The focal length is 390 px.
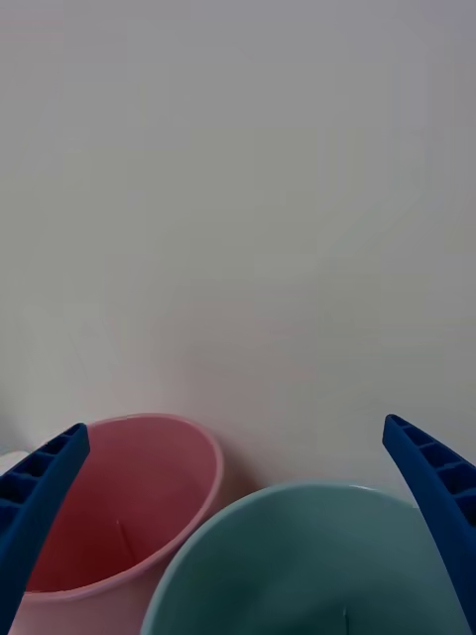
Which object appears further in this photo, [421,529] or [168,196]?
[168,196]

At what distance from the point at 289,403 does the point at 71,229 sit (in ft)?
0.826

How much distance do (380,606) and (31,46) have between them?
469 millimetres

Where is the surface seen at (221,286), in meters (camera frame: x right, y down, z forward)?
(-0.008, -0.023, 0.266)

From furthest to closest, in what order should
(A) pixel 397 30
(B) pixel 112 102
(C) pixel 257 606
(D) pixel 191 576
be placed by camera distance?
(B) pixel 112 102 > (C) pixel 257 606 > (D) pixel 191 576 > (A) pixel 397 30

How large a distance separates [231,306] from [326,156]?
113 mm

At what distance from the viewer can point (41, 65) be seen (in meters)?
0.306

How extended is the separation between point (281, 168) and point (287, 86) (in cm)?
3.9

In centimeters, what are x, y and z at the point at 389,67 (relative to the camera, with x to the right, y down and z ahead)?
(6.6, -10.8, 16.4)

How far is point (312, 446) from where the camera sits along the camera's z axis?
265mm

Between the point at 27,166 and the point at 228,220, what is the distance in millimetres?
248

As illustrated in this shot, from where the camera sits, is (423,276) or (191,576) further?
(191,576)

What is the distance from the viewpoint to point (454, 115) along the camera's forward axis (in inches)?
6.14

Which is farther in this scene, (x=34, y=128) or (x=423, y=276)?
(x=34, y=128)

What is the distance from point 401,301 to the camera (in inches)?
7.66

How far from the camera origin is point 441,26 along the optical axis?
150 mm

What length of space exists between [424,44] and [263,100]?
0.258 feet

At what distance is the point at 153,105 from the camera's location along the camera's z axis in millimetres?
250

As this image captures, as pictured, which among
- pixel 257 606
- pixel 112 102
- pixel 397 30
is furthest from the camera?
pixel 112 102

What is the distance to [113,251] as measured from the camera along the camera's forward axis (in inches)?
12.93

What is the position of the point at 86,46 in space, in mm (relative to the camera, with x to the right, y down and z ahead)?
(-103, -191, 268)

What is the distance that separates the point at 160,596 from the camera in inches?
7.34

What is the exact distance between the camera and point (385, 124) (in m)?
0.172
